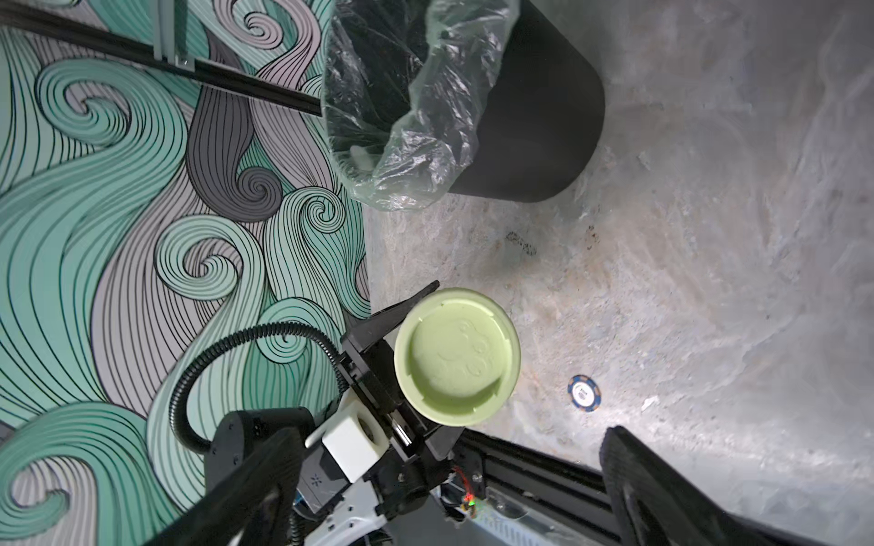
tool tip to the lid located at (456,347): 9.6 cm
